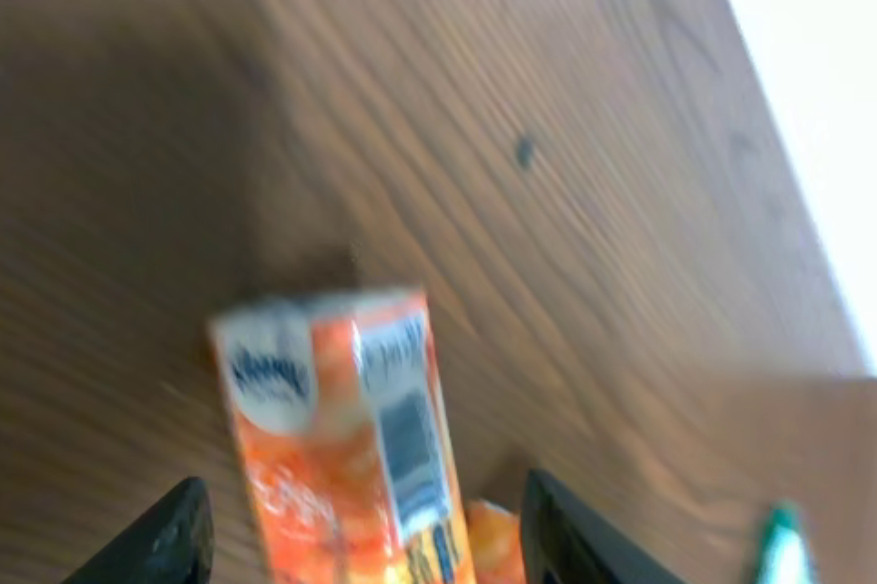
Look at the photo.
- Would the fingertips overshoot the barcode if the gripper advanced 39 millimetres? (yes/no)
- Yes.
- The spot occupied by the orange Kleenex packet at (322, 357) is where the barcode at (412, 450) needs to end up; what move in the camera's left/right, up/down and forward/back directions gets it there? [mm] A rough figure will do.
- 18 millimetres to the left, 19 millimetres up, 5 millimetres back.
